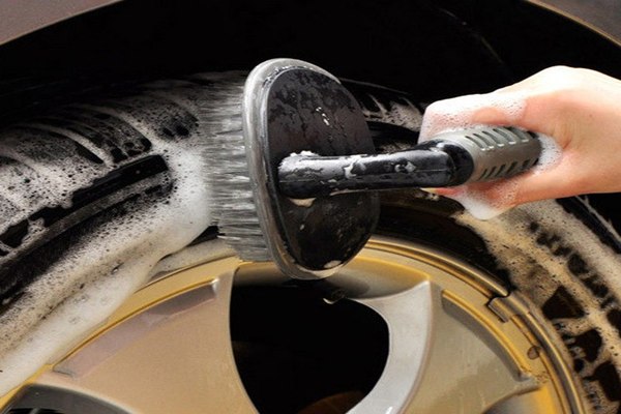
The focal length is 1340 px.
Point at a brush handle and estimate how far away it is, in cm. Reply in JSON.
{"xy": [415, 165], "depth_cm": 82.5}
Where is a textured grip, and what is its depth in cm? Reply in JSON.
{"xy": [496, 150], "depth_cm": 87.6}
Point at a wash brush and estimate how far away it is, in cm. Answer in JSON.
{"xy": [328, 168], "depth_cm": 84.6}
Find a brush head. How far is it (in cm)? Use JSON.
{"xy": [296, 129], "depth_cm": 87.0}
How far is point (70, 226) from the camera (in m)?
0.882
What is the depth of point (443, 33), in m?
0.986
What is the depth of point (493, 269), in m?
1.061
